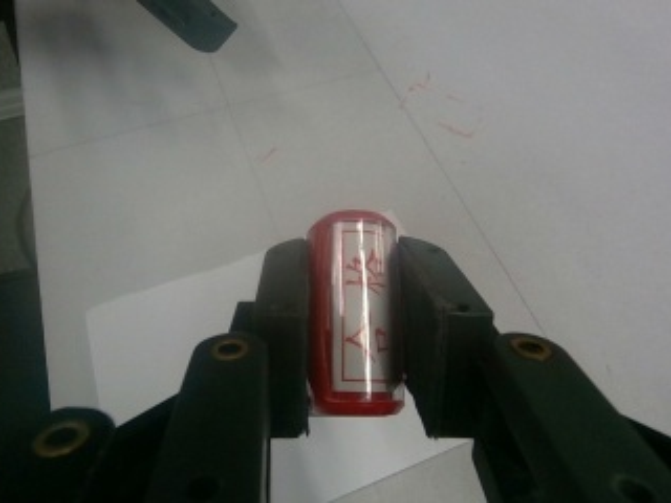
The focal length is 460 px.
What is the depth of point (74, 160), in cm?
23.0
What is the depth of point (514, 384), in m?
0.063
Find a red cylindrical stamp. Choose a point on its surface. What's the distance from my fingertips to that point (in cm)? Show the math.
Where the fingertips would meet: at (347, 277), depth ≈ 11.2 cm
Red cylindrical stamp: at (353, 338), depth ≈ 8.6 cm
Ahead = object depth - fingertip depth = 8.6 - 11.2 = -2.6 cm
Right of the fingertips ≈ -0.1 cm
Down from the fingertips ≈ 1.0 cm
Total distance = sqrt(ahead^2 + right^2 + down^2) = sqrt((-2.6)^2 + (-0.1)^2 + 1.0^2) = 2.8 cm
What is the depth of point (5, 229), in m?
0.890
